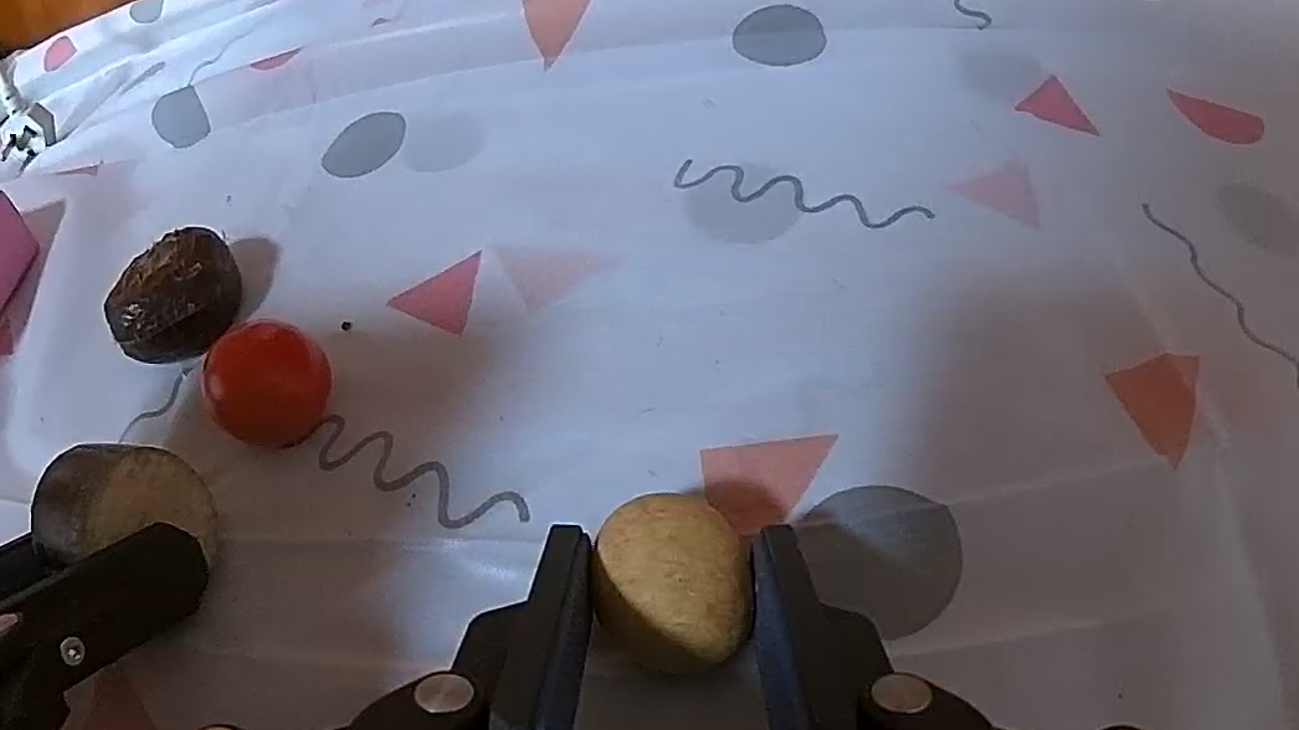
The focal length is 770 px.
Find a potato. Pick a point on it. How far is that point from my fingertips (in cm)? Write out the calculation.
Where the fingertips would meet: pixel (674, 554), depth ≈ 12.9 cm
Potato: pixel (671, 580), depth ≈ 10.8 cm
Ahead = object depth − fingertip depth = 10.8 − 12.9 = -2.1 cm
Right of the fingertips ≈ -0.1 cm
Down from the fingertips ≈ -0.2 cm
Total distance = √(ahead² + right² + down²) = √((-2.1)² + (-0.1)² + (-0.2)²) = 2.1 cm
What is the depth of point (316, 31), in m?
0.305
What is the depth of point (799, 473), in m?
0.137
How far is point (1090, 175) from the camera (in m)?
0.183
